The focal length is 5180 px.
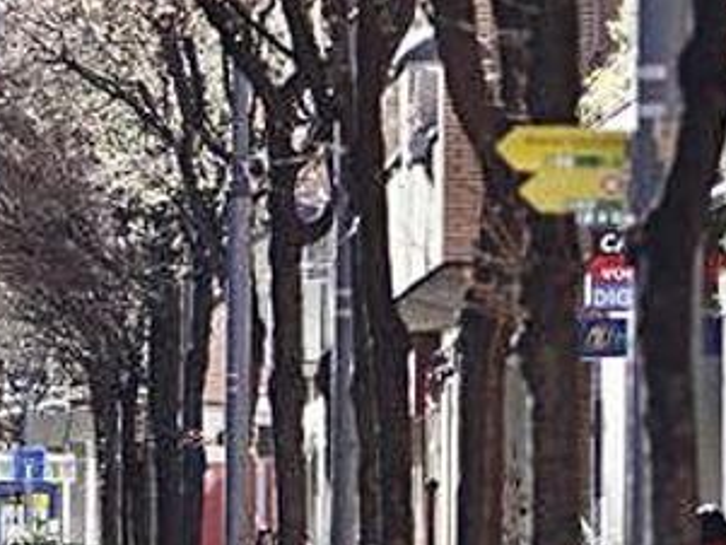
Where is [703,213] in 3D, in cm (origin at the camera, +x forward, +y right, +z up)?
(1015, 67, 12)

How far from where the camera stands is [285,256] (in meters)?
32.5

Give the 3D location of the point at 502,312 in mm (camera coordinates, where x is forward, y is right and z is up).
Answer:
(17481, 472, -134)

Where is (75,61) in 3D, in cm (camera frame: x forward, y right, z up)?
(4397, -242, 178)

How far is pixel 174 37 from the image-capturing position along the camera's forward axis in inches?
1474

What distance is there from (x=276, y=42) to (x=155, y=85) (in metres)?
17.8

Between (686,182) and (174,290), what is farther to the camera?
(174,290)

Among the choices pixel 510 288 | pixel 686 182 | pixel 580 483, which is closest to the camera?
pixel 686 182

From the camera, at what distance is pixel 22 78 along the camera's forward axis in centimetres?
5451

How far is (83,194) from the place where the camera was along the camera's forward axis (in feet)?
178

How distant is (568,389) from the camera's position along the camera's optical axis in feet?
46.5

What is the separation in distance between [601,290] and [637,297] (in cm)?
1603

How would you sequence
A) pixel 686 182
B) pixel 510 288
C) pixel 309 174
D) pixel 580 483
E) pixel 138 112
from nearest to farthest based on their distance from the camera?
pixel 686 182
pixel 580 483
pixel 510 288
pixel 138 112
pixel 309 174

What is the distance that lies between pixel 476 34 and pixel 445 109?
86.4ft

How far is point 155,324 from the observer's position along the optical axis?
5087cm

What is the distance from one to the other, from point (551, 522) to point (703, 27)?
13.8 ft

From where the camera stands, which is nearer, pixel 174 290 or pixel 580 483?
pixel 580 483

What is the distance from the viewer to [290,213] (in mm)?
32063

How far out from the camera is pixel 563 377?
14159 mm

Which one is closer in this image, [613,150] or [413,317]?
[613,150]

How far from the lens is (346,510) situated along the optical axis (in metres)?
27.5

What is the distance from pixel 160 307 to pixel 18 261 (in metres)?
7.91

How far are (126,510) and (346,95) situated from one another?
37.8 meters
